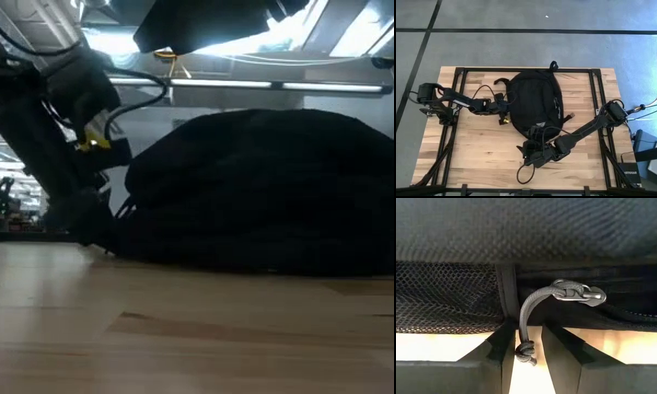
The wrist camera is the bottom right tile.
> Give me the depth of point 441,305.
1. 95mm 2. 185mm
1. 95mm
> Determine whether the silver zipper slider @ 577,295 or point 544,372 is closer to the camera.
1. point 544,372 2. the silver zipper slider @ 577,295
2. the silver zipper slider @ 577,295
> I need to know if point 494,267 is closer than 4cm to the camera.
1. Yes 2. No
2. No
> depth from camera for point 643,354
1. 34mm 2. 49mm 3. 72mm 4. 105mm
4. 105mm
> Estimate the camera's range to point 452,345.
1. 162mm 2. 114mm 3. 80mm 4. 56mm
2. 114mm
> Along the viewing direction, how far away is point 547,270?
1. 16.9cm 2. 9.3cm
2. 9.3cm
